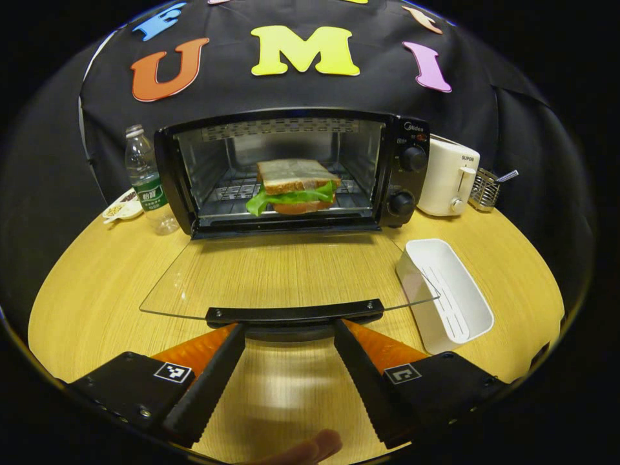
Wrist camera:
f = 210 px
Prompt: Find a white tray. Give the pixel, then the depth in metres.
Response: (x=447, y=294), 0.195 m

Prompt: What distance is the electric oven at (x=297, y=169) from the camera at in metres? Digits only.
Response: 0.268

Prompt: Find the depth of the black door handle. I need it in metres. Digits only.
Response: 0.142

